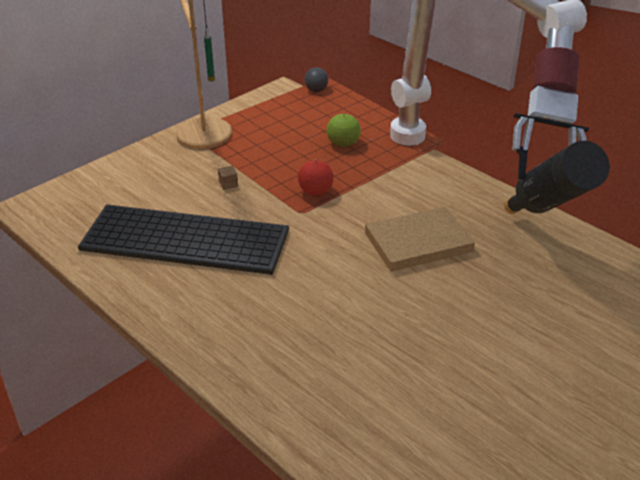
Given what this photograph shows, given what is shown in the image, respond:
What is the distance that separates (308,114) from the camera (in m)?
1.849

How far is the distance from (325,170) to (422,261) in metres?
0.275

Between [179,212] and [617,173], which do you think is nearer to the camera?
[179,212]

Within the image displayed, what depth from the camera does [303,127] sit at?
1.804 metres

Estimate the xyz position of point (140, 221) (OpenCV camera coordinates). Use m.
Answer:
(-0.332, -0.034, 1.509)

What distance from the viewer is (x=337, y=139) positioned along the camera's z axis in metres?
1.704

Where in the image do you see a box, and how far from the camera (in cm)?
(418,238), 145.8 cm

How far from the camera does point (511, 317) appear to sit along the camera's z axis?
4.364ft

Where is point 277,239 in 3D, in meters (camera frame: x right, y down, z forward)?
(-0.076, -0.001, 1.465)

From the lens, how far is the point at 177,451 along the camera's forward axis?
2.211 meters

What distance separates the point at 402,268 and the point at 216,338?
351 millimetres

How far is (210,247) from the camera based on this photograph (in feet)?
4.764

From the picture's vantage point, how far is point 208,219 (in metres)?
1.512

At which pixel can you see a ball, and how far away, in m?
(316,79), 1.892 m

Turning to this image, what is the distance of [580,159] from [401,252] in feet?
1.140

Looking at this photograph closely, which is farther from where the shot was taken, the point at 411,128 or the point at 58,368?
the point at 58,368

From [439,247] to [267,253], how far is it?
11.92 inches

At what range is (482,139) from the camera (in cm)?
347.4

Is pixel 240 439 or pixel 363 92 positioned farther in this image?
pixel 363 92
